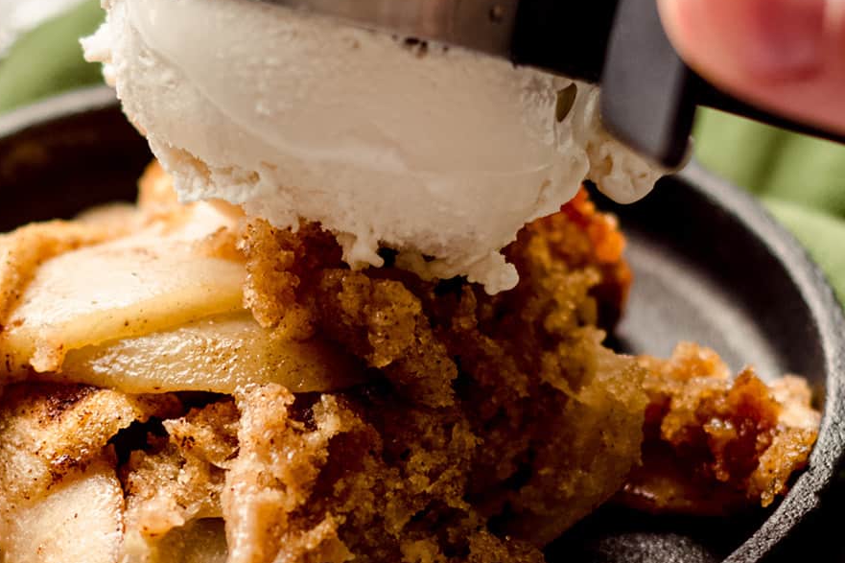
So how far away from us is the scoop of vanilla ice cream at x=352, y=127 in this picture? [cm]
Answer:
About 28.9 cm.
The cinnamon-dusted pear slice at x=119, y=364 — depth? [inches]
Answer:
Estimated at 12.1 in.
